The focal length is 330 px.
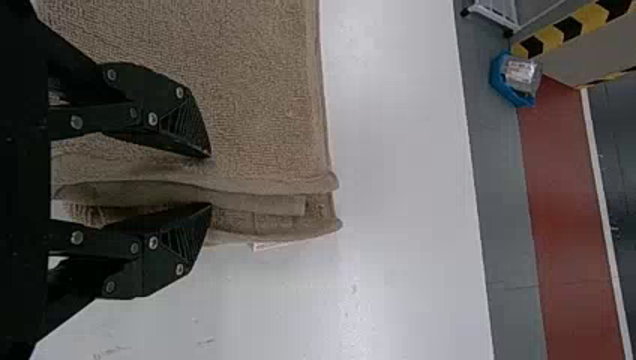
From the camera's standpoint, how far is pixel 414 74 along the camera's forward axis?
1.104ft

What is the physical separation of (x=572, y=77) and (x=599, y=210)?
917mm

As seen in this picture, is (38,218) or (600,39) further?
(600,39)

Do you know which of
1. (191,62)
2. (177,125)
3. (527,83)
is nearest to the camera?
(177,125)

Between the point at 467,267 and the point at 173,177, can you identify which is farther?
the point at 467,267

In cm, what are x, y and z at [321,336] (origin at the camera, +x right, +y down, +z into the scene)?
(-0.1, 11.7, 23.9)

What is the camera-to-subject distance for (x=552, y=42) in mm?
1831

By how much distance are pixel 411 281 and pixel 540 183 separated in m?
1.992

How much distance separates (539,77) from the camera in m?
1.821

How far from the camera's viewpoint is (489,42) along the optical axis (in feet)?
6.180

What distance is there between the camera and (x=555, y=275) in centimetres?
180.6

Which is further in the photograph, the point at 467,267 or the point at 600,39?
the point at 600,39

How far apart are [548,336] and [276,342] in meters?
2.020

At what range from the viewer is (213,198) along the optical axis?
20.3 centimetres

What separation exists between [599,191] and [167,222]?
287.0 cm

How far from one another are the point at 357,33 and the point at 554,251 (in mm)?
2068

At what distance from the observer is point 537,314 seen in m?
1.667

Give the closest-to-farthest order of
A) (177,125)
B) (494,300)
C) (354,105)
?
(177,125) < (354,105) < (494,300)

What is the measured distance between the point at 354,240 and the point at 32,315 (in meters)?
0.205

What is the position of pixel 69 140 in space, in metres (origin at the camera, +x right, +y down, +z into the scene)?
(-0.136, -0.021, 0.173)

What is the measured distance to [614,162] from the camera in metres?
2.427

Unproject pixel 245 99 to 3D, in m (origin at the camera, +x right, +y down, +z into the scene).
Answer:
(-0.054, -0.055, 0.228)

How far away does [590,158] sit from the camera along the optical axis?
7.396 ft
